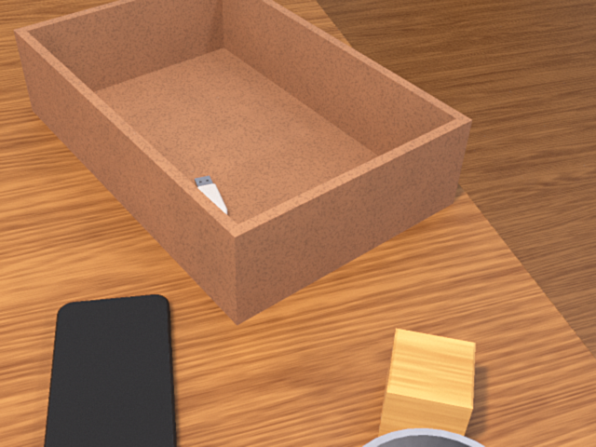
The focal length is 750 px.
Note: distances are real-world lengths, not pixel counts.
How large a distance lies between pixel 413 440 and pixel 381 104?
330mm

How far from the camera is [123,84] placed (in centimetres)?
66.9

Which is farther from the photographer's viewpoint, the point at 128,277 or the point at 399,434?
the point at 128,277

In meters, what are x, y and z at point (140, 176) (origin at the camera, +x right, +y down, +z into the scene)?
(-0.105, -0.031, 0.497)

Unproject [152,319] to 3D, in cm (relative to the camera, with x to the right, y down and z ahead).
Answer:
(-8.9, 5.9, 45.8)

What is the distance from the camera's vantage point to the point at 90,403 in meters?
0.411

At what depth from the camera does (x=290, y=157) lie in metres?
0.596

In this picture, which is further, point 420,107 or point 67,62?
point 67,62

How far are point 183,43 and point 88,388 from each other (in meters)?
0.377

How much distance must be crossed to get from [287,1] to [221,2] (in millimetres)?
139

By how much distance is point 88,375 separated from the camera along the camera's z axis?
0.425m

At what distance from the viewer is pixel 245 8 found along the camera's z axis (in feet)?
2.194

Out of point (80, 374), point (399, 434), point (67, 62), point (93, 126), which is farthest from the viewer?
point (67, 62)

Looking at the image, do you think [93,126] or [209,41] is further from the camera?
[209,41]

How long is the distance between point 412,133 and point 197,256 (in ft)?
0.633

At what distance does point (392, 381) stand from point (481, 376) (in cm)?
8.5

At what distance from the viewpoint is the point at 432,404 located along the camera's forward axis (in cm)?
38.2

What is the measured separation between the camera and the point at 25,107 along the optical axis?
0.641m

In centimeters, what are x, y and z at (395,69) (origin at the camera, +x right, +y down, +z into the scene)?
(31.1, -49.3, 239.4)

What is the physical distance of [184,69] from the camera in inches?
27.27

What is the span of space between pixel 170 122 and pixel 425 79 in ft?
6.023

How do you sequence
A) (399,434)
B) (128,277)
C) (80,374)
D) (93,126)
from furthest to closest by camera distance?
(93,126) > (128,277) > (80,374) > (399,434)

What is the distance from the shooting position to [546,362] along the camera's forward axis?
45.5 centimetres
